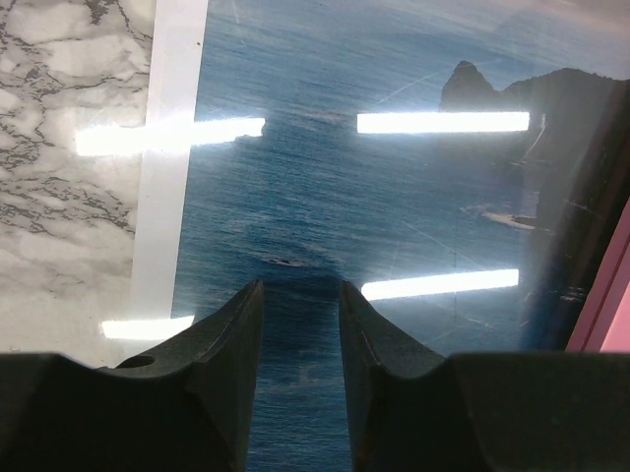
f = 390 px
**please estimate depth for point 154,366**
6.9 centimetres

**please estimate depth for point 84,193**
14.2 centimetres

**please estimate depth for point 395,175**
15.1 centimetres

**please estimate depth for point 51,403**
3.7 centimetres

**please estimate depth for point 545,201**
15.9 centimetres

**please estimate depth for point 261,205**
14.8 centimetres

